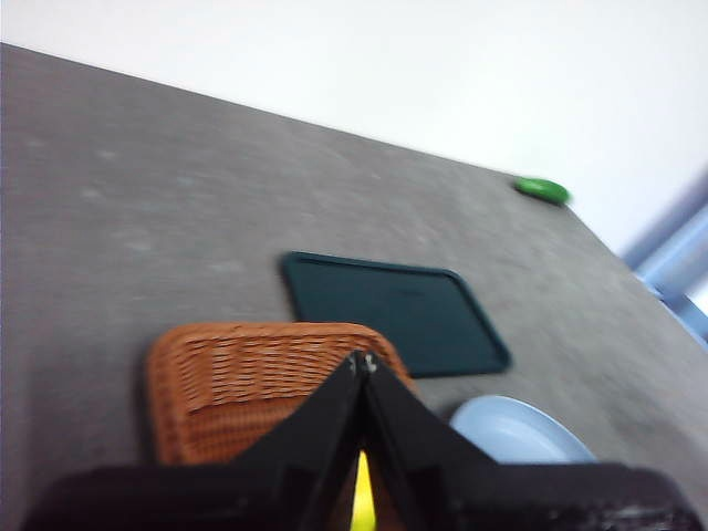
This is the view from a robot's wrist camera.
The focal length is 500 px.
Point [242, 337] or point [267, 91], which one's closer?
[1] point [242, 337]
[2] point [267, 91]
1
How far is the basket at [245, 382] away from point [691, 460]?
[1] 0.30 m
[2] 0.58 m
2
I want the one farther from the camera, point [617, 350] or the basket at [245, 382].
[1] point [617, 350]
[2] the basket at [245, 382]
1
Check: point [23, 310] nearer than 0.2 m to camera?
[1] Yes
[2] No
2
Depth reading at point [391, 167]?
[1] 0.57 m
[2] 1.94 m
[3] 0.85 m
[4] 1.29 m
3
How far off is point [691, 460] from whoever took this picture?
[1] 1.20 m
[2] 0.63 m
[3] 4.37 m
[4] 2.29 m
2
